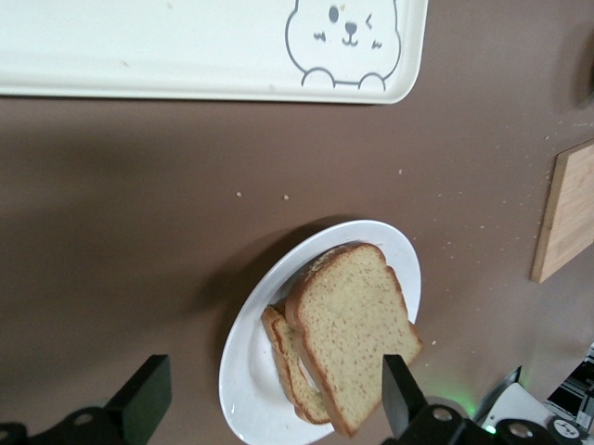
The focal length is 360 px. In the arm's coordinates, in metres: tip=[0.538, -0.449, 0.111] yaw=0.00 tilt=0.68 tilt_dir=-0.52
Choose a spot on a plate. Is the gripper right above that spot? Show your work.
Plate: at (258, 413)
Where the gripper would land: (189, 263)
Offset right in the image ≈ 0.033 m
Offset up in the image ≈ -0.152 m
Image right, in the arm's axes = (cos(yaw), sin(yaw)) = (cos(0.00), sin(0.00)) = (1.000, 0.000)
Image up, in the arm's axes = (-sin(yaw), cos(yaw)) = (0.000, 1.000)
Move = offset right × image right + offset up × image up = 0.033 × (1.000, 0.000) + (-0.152) × (0.000, 1.000) = (0.033, -0.152) m
Goal = tip + move = (0.538, -0.449) + (0.033, -0.152) = (0.571, -0.601) m
Distance to move = √(0.033² + (-0.152)²) = 0.156 m
Lined up (within 0.02 m)? 0.156 ≥ 0.02, so no
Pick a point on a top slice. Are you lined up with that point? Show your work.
Top slice: at (345, 311)
Where the gripper would land: (189, 263)
Offset right in the image ≈ 0.100 m
Offset up in the image ≈ -0.053 m
Image right, in the arm's axes = (cos(yaw), sin(yaw)) = (cos(0.00), sin(0.00)) = (1.000, 0.000)
Image up, in the arm's axes = (-sin(yaw), cos(yaw)) = (0.000, 1.000)
Move = offset right × image right + offset up × image up = 0.100 × (1.000, 0.000) + (-0.053) × (0.000, 1.000) = (0.100, -0.053) m
Goal = tip + move = (0.538, -0.449) + (0.100, -0.053) = (0.638, -0.502) m
Distance to move = √(0.100² + (-0.053)²) = 0.113 m
Lined up (within 0.02 m)? 0.113 ≥ 0.02, so no
